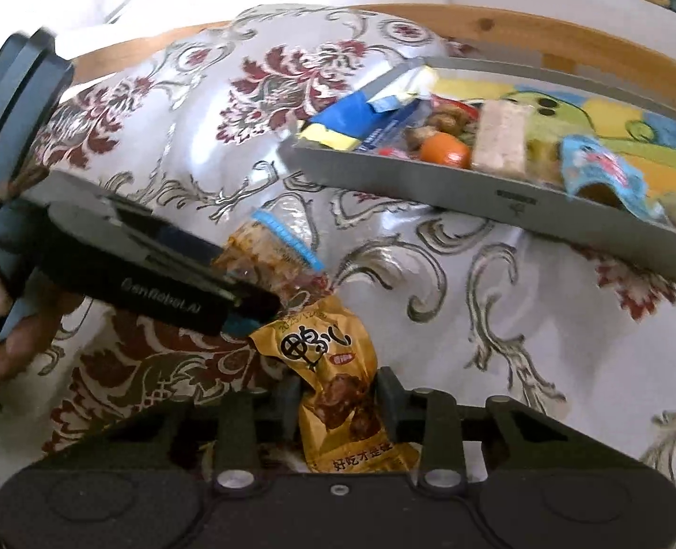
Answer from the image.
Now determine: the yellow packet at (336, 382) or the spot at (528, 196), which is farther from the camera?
the spot at (528, 196)
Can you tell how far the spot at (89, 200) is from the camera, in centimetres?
Approximately 14.3 centimetres.
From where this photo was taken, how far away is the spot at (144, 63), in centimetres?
It's about 36.7 centimetres away.
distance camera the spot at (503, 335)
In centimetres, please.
17.1 centimetres or so.
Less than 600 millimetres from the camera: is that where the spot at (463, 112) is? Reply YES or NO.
YES
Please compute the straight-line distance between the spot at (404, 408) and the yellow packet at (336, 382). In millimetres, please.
It's about 38 millimetres.
